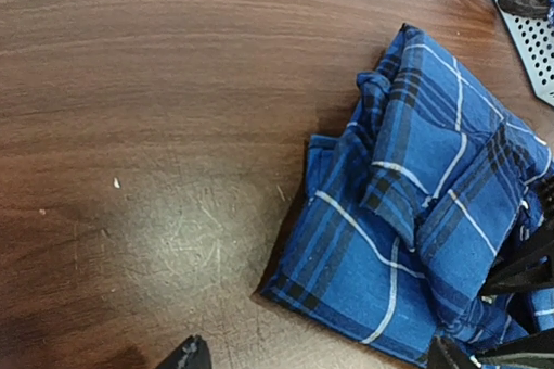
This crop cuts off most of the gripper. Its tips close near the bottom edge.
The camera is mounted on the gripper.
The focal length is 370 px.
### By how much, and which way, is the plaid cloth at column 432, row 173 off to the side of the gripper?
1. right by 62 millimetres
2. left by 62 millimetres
1

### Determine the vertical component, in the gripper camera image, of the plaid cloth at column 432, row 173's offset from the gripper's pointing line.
up by 5 millimetres

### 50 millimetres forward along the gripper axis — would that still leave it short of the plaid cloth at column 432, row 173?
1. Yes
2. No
1

